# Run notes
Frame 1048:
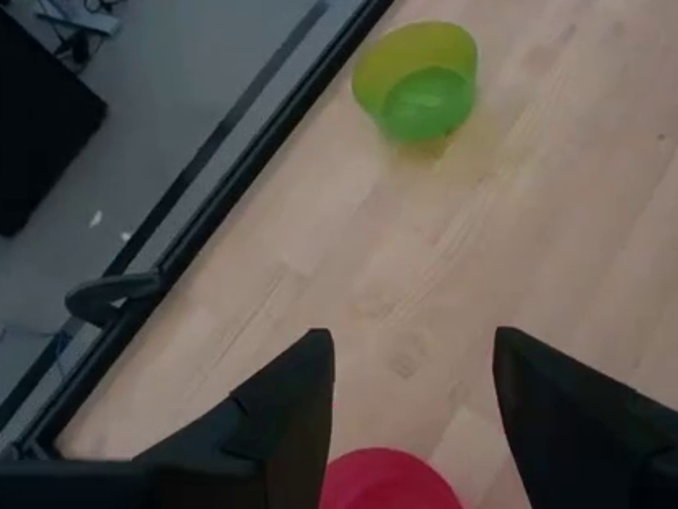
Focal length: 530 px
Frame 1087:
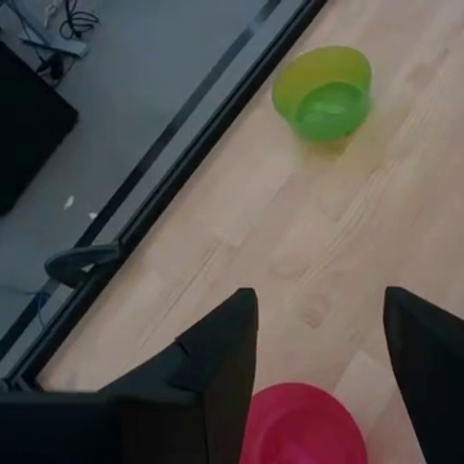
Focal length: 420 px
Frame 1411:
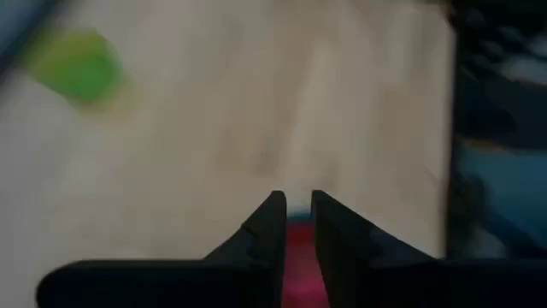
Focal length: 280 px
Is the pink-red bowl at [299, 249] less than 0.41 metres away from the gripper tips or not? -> yep
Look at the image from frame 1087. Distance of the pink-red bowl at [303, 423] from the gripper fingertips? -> approx. 0.291 metres
